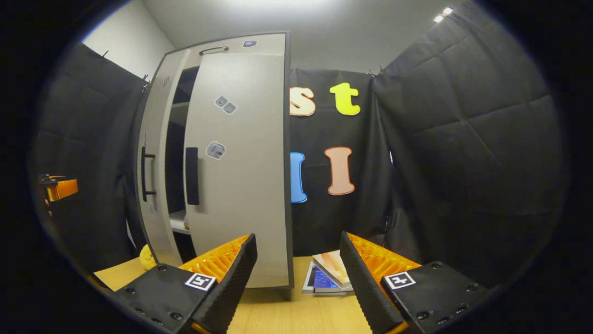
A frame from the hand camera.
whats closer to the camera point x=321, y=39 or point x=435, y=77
Point x=435, y=77.

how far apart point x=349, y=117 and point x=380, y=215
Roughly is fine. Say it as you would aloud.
Seventy-four centimetres.

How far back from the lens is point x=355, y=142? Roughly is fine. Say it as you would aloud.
One hundred five centimetres.

